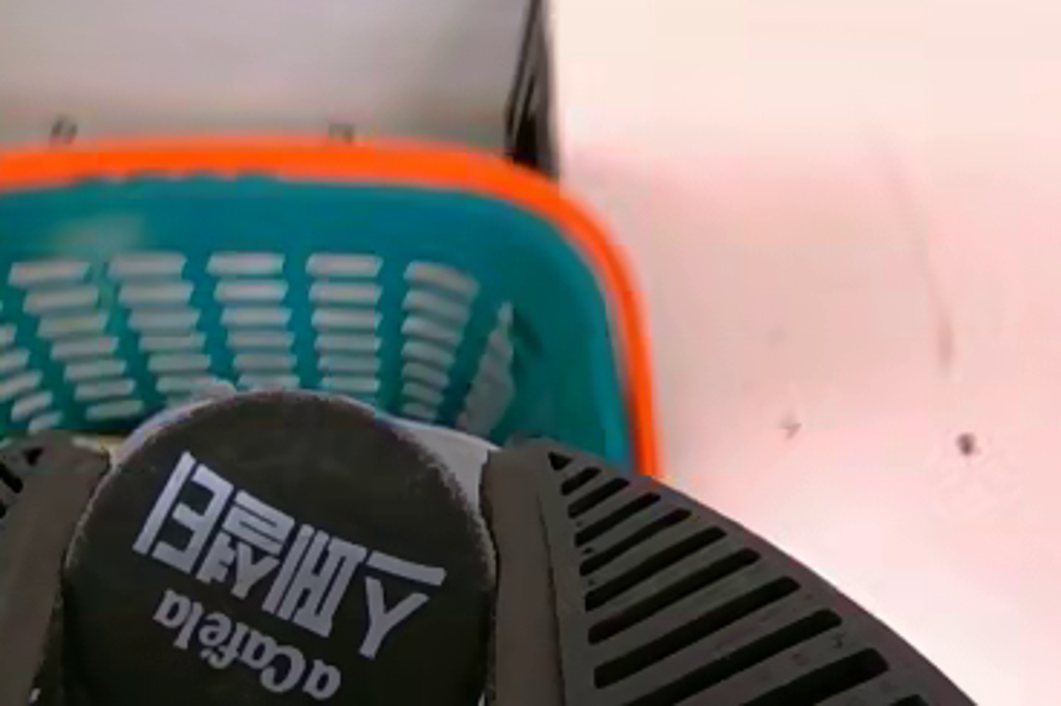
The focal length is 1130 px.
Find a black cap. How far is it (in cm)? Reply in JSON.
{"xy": [281, 577], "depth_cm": 9.9}
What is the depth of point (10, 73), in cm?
55.0
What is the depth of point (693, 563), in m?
0.099
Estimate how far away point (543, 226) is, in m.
0.335
